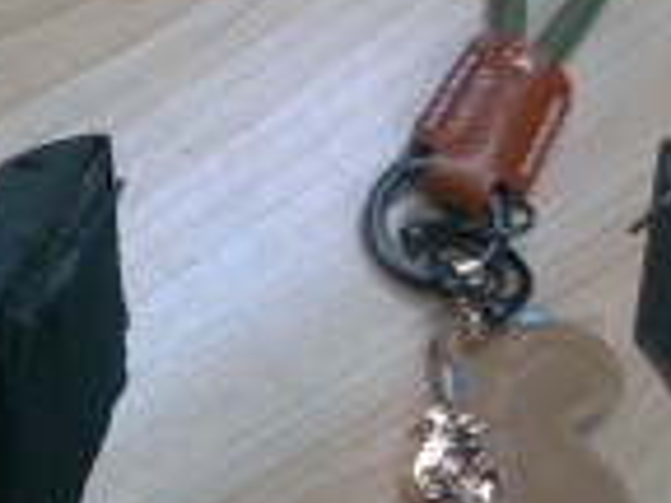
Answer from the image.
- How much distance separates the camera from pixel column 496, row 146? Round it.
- Approximately 20 centimetres
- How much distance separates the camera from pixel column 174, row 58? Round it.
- Approximately 20 centimetres
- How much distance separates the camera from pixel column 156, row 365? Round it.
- Approximately 17 centimetres
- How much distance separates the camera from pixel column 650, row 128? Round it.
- Approximately 22 centimetres
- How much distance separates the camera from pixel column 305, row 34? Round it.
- Approximately 21 centimetres
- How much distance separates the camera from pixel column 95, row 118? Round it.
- Approximately 19 centimetres
